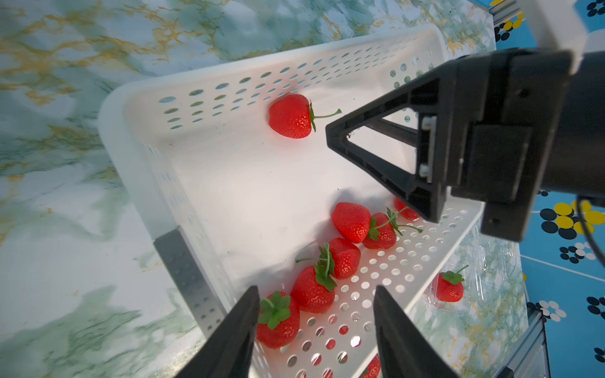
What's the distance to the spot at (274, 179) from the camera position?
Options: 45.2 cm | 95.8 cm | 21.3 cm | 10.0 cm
21.3 cm
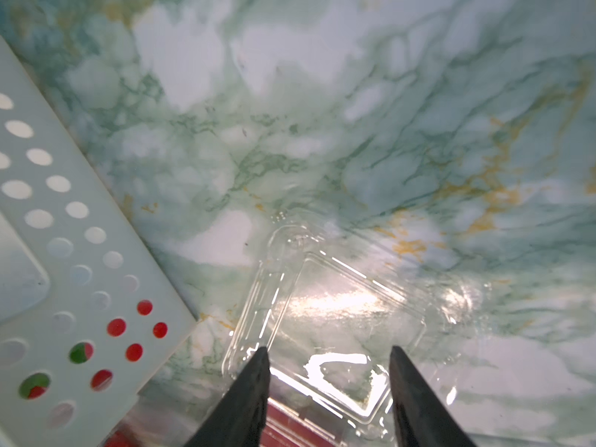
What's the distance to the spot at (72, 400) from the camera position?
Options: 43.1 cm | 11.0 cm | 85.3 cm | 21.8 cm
11.0 cm
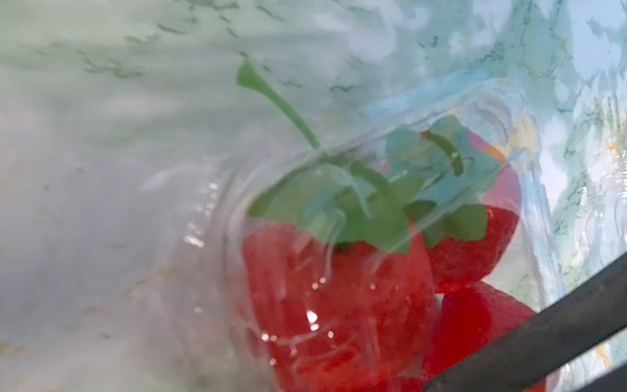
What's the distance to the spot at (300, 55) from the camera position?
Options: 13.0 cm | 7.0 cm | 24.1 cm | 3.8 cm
13.0 cm
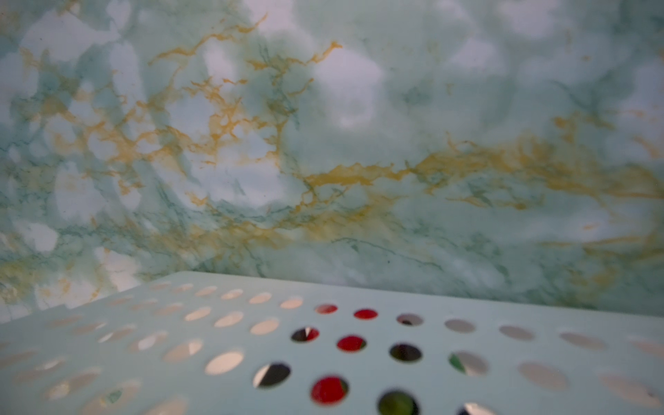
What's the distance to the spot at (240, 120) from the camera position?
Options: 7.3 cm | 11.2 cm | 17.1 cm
11.2 cm
